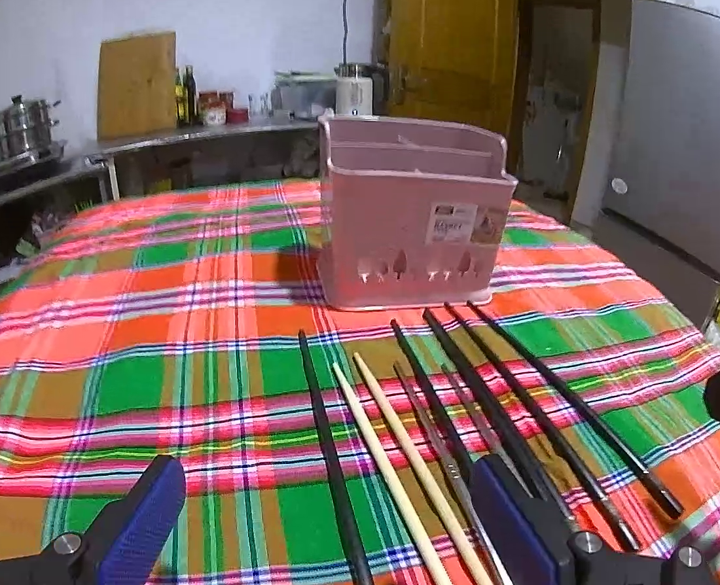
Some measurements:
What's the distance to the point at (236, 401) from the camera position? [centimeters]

~22.5 centimetres

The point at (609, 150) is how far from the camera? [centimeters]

~249.7 centimetres

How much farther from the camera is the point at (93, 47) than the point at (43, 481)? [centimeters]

~99.2 centimetres

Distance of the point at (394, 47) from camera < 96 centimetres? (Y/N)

N

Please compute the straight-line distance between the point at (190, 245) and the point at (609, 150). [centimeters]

~313.9 centimetres

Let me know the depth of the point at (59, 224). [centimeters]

~102.4 centimetres

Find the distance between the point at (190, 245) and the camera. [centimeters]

~39.3 centimetres

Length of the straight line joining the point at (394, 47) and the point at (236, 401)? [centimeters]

~172.2 centimetres

